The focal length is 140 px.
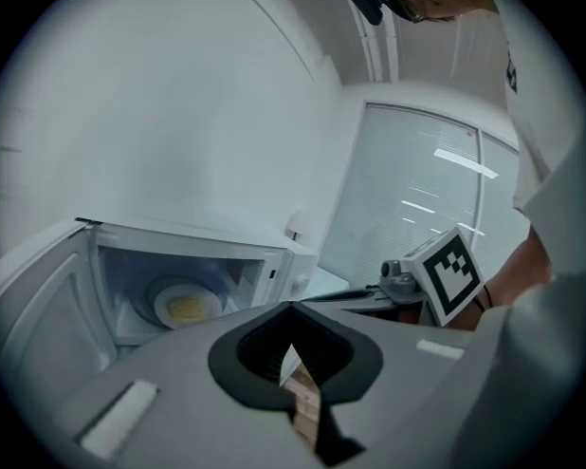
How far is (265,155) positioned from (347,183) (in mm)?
661

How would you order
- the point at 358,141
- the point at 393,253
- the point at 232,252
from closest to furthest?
the point at 232,252 → the point at 393,253 → the point at 358,141

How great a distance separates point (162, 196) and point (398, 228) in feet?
4.232

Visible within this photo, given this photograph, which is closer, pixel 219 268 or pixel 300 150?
pixel 219 268

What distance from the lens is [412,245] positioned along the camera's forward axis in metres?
0.805

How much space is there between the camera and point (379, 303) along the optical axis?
0.404 ft

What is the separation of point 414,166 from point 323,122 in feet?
2.581

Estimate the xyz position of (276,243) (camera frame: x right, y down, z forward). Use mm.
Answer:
(-37, 20, 317)

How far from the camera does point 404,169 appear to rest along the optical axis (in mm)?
833

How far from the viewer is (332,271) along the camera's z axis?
107.4cm

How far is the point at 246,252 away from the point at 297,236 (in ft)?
3.139

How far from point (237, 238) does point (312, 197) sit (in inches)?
38.88

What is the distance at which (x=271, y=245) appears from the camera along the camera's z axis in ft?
0.950

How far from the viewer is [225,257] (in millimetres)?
228

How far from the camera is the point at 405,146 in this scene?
2.681 feet

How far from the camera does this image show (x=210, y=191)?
55.6cm

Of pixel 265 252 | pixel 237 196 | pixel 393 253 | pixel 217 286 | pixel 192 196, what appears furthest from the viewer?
pixel 393 253

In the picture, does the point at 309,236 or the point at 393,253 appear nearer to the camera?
the point at 393,253

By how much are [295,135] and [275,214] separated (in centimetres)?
54.0

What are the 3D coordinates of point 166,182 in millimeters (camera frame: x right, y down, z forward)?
(-455, -187, 399)

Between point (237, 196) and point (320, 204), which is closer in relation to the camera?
point (237, 196)

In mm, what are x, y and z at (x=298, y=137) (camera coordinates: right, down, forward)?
(34, -649, 846)

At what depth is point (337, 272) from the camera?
1.057m
